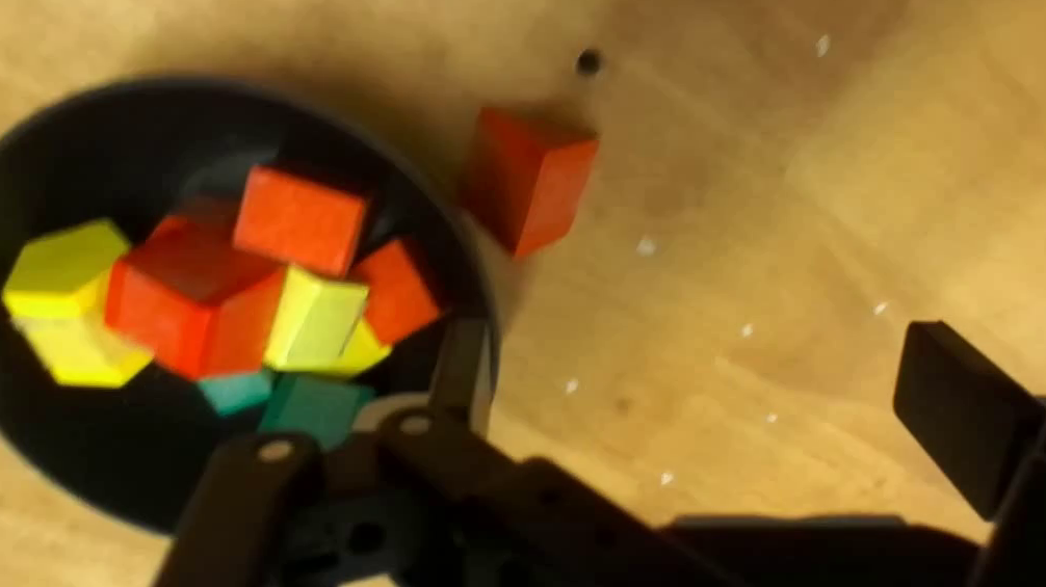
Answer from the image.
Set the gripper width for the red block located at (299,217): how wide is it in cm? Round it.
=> ~4 cm
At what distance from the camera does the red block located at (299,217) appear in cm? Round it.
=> ~25 cm
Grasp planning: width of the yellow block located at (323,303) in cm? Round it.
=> ~3 cm
